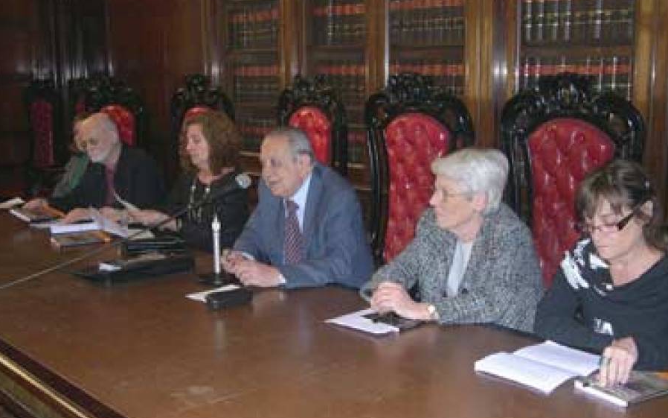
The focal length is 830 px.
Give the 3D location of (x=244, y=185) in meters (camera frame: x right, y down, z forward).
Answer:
(-0.26, -0.07, 2.43)

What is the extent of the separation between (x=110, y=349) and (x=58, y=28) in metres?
5.53

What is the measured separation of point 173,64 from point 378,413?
4880mm

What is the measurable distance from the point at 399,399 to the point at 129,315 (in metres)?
0.89

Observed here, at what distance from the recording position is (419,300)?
245 centimetres

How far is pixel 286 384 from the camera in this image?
5.34 ft

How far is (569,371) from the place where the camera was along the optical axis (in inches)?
64.4

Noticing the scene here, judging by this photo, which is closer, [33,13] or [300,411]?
[300,411]

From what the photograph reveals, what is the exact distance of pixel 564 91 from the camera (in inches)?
110

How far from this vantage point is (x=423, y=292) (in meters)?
2.36

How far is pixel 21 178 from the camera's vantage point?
22.5 ft

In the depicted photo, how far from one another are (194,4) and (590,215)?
4.31 metres

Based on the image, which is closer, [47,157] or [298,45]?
[298,45]

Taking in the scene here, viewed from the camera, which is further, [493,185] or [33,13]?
[33,13]

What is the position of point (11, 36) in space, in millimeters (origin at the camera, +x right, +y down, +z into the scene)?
(-2577, -1379, 6694)

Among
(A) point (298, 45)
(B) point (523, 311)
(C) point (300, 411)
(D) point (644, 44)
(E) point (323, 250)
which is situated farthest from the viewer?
(A) point (298, 45)

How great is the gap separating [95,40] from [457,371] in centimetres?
587

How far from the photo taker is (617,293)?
196 centimetres

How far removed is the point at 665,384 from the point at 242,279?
48.7 inches

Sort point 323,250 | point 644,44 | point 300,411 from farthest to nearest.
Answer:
1. point 644,44
2. point 323,250
3. point 300,411

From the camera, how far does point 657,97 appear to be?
3294mm

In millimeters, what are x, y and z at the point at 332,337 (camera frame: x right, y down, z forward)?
(-4, 295, 1923)

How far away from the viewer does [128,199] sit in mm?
3940
